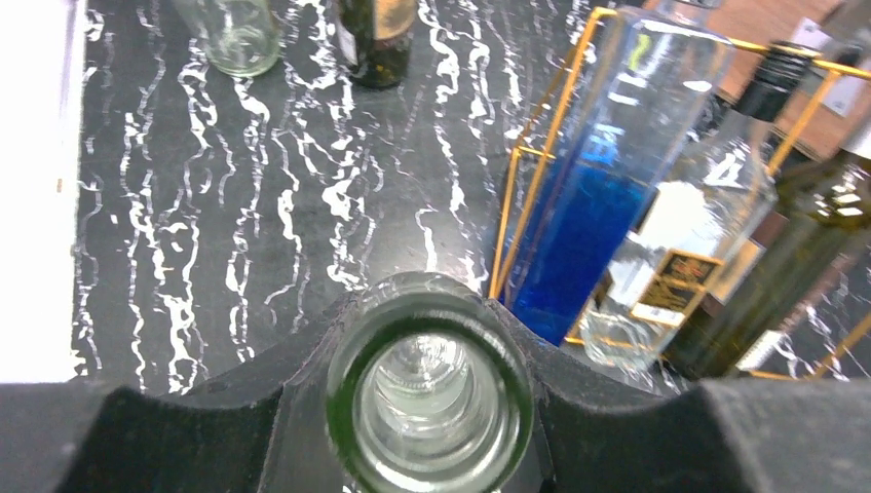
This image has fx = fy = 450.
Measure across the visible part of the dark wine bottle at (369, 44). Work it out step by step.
Physical size ≈ 7.2 cm
Opposite edges: (338, 44), (410, 44)
Size in the image = 410 − 338 = 72 px
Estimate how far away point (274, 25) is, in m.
0.454
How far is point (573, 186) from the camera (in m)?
0.303
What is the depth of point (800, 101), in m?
0.520
